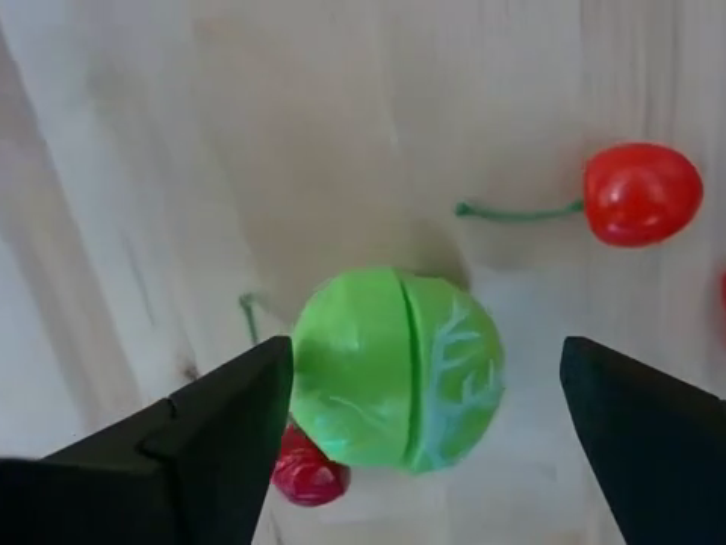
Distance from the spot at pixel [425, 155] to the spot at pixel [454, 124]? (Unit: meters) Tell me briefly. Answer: About 0.010 m.
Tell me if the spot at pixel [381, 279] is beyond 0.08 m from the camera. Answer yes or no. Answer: Yes.
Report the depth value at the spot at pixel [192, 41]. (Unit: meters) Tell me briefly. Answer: Somewhere near 0.115 m.
